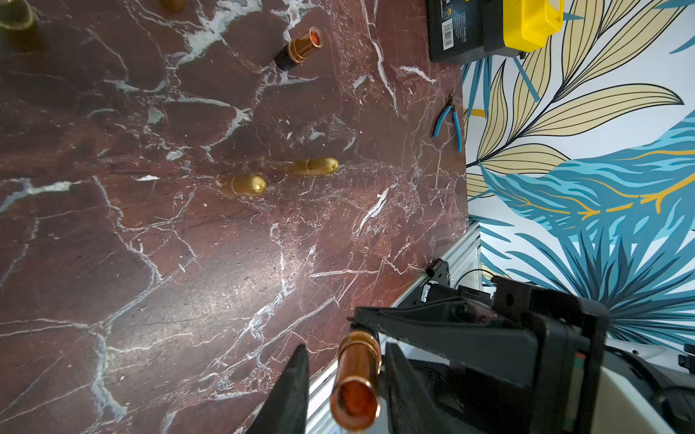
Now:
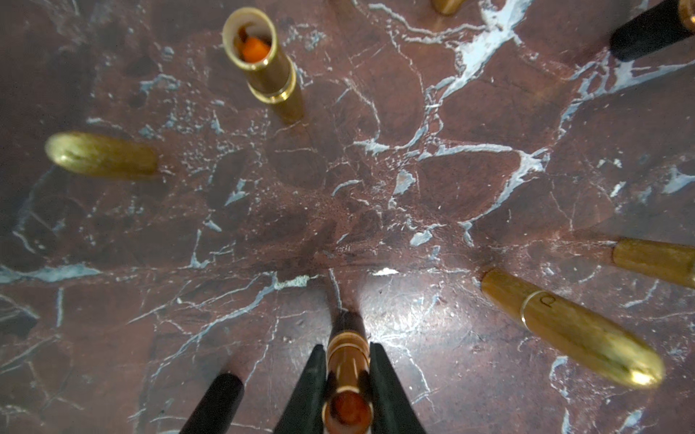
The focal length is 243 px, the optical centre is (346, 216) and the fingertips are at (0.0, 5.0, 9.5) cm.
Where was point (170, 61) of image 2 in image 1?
out of view
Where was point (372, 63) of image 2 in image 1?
[114, 24]
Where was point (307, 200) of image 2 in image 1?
[58, 119]
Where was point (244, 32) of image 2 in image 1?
out of view
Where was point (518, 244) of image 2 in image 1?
[241, 161]
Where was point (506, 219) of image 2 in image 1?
[232, 146]
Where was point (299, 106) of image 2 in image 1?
[36, 38]
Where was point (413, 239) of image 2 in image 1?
[169, 156]
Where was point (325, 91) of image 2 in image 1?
[67, 33]
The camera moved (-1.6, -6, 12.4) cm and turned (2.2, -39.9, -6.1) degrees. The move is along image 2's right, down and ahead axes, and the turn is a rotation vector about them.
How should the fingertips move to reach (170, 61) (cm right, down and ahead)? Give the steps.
Same point in image 1: out of view, so can't triangulate
Estimated depth: about 12.8 cm
Right of the camera: about -9.3 cm
Down from the camera: about -7.6 cm
From the fingertips = (right, down, depth) - fingertips = (-9.3, -7.6, 12.8) - (0.0, 5.0, 9.5) = (-9.3, -12.6, 3.3) cm
Between the fingers? no
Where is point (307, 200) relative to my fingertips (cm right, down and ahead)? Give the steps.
Same point in image 1: (58, 119)
Lens distortion: small, but non-square pixels can throw off triangulation
Estimated depth: about 13.6 cm
Right of the camera = (x - centre x) * depth / focal length = (307 - 346) * 13.6 / 243 = -2.2 cm
Down from the camera = (y - centre y) * depth / focal length = (200 - 216) * 13.6 / 243 = -0.9 cm
From the fingertips = (right, down, depth) - fingertips = (-2.2, -0.9, 13.6) - (0.0, 5.0, 9.5) = (-2.2, -5.9, 4.1) cm
Between the fingers? no
